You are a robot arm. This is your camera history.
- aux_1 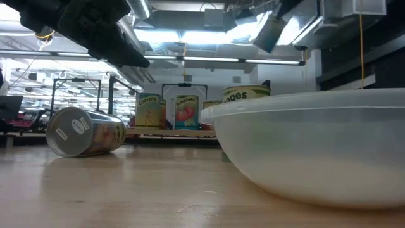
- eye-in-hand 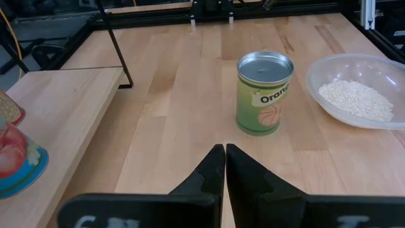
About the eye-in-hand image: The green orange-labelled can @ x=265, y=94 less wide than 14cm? yep
